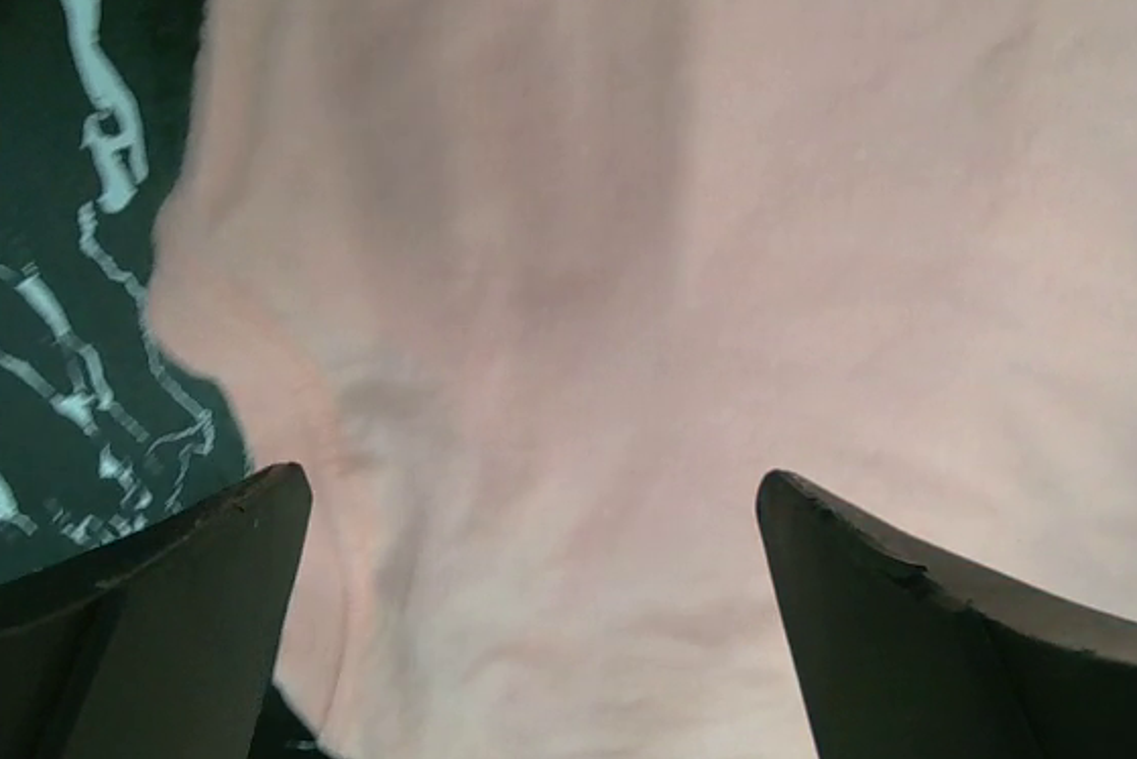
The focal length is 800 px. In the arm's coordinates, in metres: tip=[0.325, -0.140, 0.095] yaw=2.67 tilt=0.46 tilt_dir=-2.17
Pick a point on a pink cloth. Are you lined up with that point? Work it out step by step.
Pink cloth: pixel (586, 212)
Where the gripper would land: (517, 351)
Offset right in the image ≈ 0.018 m
Offset up in the image ≈ 0.039 m
Image right, in the arm's axes = (cos(yaw), sin(yaw)) = (cos(2.67), sin(2.67)) = (-0.891, 0.454)
Image up, in the arm's axes = (-sin(yaw), cos(yaw)) = (-0.454, -0.891)
Move = offset right * image right + offset up * image up = 0.018 * (-0.891, 0.454) + 0.039 * (-0.454, -0.891) = (-0.034, -0.027) m
Goal = tip + move = (0.325, -0.140) + (-0.034, -0.027) = (0.291, -0.167) m
Length of the move = sqrt((-0.034)^2 + (-0.027)^2) = 0.043 m
Lined up (within 0.02 m)? 0.043 >= 0.02, so no
